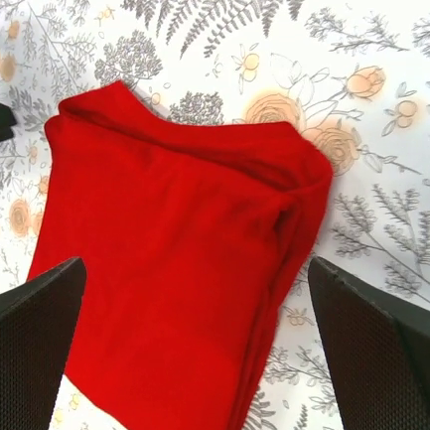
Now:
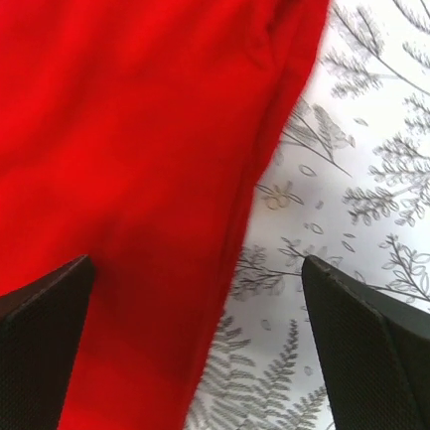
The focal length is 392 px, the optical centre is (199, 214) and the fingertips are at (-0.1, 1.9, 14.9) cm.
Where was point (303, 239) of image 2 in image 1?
[313, 349]
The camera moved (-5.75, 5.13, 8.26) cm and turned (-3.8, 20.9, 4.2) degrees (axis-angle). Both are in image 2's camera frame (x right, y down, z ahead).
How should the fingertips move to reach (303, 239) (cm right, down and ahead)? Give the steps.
Same point in image 1: (313, 349)
Lens distortion: small
Without the rotation = (313, 349) rotated by (3.8, -20.9, -4.2) degrees = (174, 313)
Shift in x = 174 − 303 = -129 px
Pixels from centre = 174 − 199 = -25 px
Depth = (focal length × move right − pixels from centre × move ahead) / shift = (392 × (-5.75) − (-25) × 8.26) / (-129) = (-2254 − (-206.5)) / (-129) = -2047.5 / (-129) = 15.9 cm
Right of the camera = (x − centre x) × depth / focal length = (303 − 199) × 15.9 / 392 = 4.2 cm
Down from the camera = (y − centre y) × depth / focal length = (239 − 214) × 15.9 / 392 = 1.0 cm
Offset = (right, down, depth) − fingertips = (4.2, 1.0, 15.9) − (-0.1, 1.9, 14.9) = (4.3, -0.9, 1.0) cm
Would the fingertips close on that exact spot? maybe
